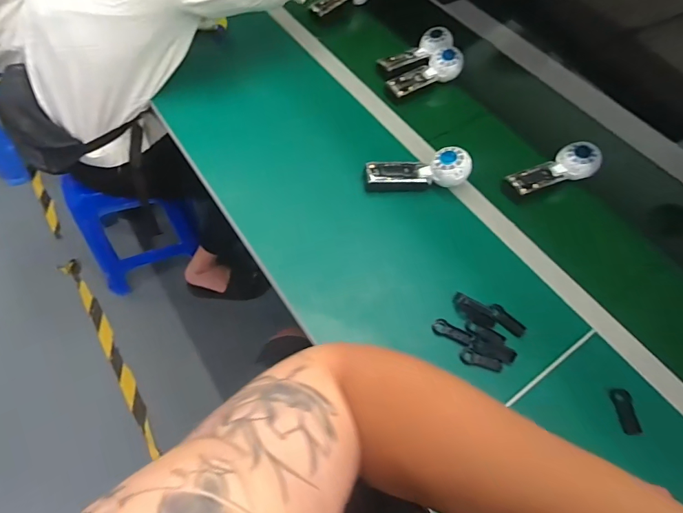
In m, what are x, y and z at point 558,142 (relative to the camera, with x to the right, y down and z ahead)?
(0.495, -0.264, 0.954)

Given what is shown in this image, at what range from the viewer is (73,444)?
3.588 feet

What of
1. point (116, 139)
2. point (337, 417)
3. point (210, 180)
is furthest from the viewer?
point (116, 139)

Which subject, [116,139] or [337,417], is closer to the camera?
[337,417]

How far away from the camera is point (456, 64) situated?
0.802 meters

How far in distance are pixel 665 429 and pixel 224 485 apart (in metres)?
0.574

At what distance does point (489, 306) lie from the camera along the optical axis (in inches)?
23.25

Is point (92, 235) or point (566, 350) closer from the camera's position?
point (566, 350)

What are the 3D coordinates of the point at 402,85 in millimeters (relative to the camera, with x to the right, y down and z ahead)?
(118, -340, 793)

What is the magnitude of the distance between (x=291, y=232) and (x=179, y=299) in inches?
33.28

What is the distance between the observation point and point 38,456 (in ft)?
3.414

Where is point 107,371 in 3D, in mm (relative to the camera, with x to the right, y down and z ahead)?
(-761, 371, 1197)

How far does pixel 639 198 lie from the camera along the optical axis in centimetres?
86.0

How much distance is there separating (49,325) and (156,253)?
39.6cm

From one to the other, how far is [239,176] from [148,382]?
33.81 inches

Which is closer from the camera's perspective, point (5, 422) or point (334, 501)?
point (334, 501)

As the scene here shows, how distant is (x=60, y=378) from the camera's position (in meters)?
1.124

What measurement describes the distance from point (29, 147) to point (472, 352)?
0.892 meters

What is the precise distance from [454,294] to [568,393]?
0.186 meters

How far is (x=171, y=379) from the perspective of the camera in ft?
3.889

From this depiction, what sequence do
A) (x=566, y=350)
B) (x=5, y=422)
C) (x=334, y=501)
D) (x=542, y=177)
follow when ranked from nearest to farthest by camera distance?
(x=334, y=501) < (x=566, y=350) < (x=542, y=177) < (x=5, y=422)

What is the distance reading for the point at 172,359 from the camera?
1.207 m

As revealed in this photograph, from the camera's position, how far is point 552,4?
1.124m
